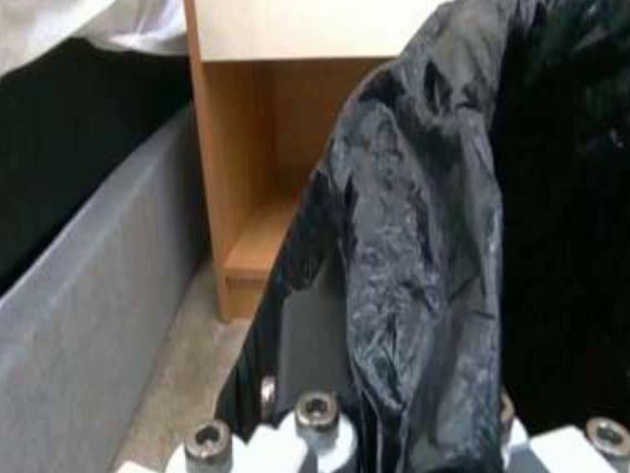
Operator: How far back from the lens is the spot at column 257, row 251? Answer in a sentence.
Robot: The spot at column 257, row 251 is at a depth of 76.0 centimeters.
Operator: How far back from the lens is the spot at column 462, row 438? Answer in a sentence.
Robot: The distance from the camera to the spot at column 462, row 438 is 8.5 centimeters.
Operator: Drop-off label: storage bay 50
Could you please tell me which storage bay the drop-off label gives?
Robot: Storage bay 50
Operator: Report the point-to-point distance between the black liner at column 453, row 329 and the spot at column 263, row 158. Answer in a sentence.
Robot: The Euclidean distance from the black liner at column 453, row 329 to the spot at column 263, row 158 measures 81.1 centimeters.
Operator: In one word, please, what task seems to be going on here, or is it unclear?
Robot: Unclear
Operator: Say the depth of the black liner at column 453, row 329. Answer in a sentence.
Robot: By my estimate, the black liner at column 453, row 329 is 9.7 centimeters from the camera.
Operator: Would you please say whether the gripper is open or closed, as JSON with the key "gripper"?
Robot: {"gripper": "open"}
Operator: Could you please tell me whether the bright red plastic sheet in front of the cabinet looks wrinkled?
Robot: It's wrinkled, but black, not red.
